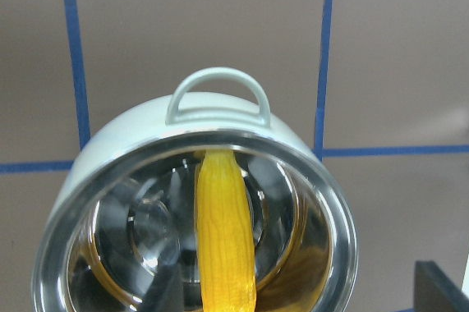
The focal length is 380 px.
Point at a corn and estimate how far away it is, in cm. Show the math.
Location: (225, 242)
Edges: (197, 240), (252, 238)
Size in pixels = sqrt((252 - 197)**2 + (240 - 238)**2) = 55 px
Physical size ~ 4.6 cm
Depth = focal length * physical size / size in pixels = 380 * 4.6 / 55 = 31.8 cm
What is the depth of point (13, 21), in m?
0.311
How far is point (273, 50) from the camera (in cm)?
37.1
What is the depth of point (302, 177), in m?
0.266
